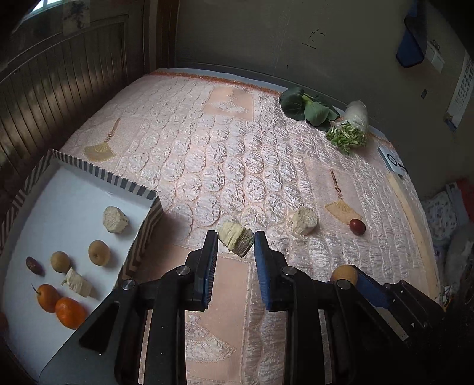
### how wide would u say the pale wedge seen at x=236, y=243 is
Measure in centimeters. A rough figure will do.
2cm

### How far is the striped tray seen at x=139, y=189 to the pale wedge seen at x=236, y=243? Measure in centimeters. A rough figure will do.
11cm

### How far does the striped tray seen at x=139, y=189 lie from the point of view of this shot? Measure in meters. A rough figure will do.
0.16m

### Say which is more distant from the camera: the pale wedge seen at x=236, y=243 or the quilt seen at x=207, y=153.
The quilt

